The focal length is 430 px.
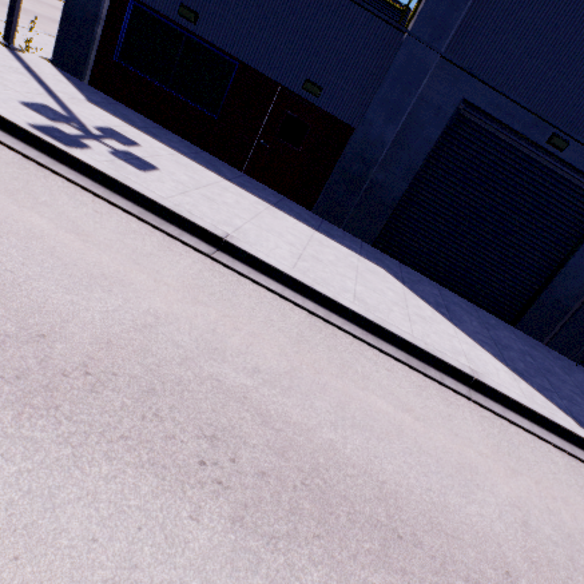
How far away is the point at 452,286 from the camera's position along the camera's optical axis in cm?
1275

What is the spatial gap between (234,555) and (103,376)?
1.91 meters

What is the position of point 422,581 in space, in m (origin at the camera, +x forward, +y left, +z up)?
(3.50, -1.13, -2.50)

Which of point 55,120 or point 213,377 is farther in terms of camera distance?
point 55,120

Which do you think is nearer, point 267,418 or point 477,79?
point 267,418

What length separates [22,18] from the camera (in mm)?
17675

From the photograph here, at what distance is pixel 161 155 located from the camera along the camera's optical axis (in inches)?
384

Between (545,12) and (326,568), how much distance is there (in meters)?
12.3

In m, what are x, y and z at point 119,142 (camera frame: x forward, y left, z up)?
(9.13, 3.49, 3.03)

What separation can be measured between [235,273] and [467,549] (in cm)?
491

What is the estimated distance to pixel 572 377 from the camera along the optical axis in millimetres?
10662

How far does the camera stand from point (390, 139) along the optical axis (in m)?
11.2

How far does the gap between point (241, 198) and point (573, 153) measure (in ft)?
28.0

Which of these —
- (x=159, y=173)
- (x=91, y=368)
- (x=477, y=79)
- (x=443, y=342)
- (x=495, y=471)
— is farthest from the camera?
(x=477, y=79)

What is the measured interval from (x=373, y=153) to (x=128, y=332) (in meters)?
8.85

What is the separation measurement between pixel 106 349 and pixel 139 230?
2.97m

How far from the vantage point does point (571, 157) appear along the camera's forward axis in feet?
35.3

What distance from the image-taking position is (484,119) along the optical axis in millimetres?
11195

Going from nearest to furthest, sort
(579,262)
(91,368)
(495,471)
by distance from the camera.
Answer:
(91,368) < (495,471) < (579,262)

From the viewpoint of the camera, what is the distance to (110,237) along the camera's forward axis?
6123 mm

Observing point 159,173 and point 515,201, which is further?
point 515,201

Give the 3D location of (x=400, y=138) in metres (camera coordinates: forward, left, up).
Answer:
(11.35, -2.89, 4.04)

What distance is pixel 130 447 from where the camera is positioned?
3.39 metres
